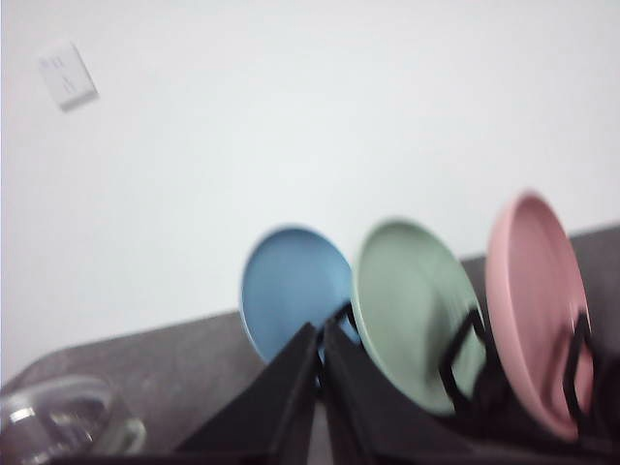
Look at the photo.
If I drew a straight line from point (398, 90) to point (123, 231), how long would it be in inches?
About 23.5 in.
Any idea how far point (294, 232) is from point (240, 162) in inches?
About 10.2 in.
What's the distance to point (294, 232) from the camera position in inches?
About 23.4 in.
Kindly provide the distance between point (123, 303) and point (229, 326). In inches, please.
About 11.3 in.
what depth is point (123, 231) at
In inches, please.
About 35.0 in.
